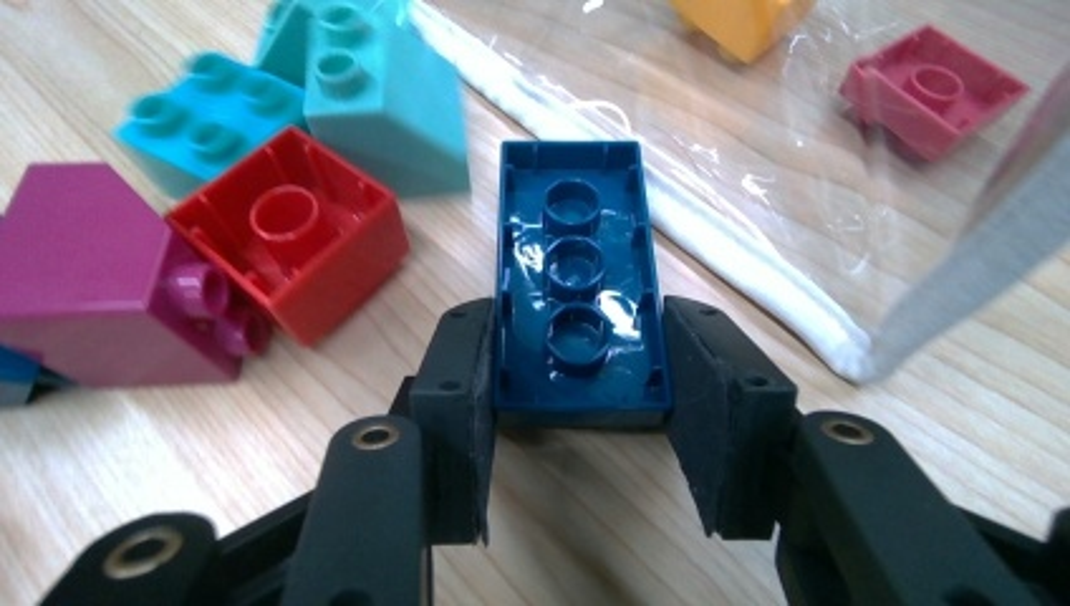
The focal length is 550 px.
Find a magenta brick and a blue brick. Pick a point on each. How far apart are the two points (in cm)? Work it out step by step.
Magenta brick: pixel (119, 309), depth ≈ 8.5 cm
Blue brick: pixel (581, 377), depth ≈ 8.9 cm
Difference across the image ≈ 7.3 cm
Depth difference = 8.9 - 8.5 = 0.4 cm
Straight-line distance = sqrt(difference across the image^2 + depth difference^2) = sqrt(7.3^2 + 0.4^2) = 7.3 cm
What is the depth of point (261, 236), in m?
0.102
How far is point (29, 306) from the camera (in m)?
0.084
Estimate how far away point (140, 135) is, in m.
0.116
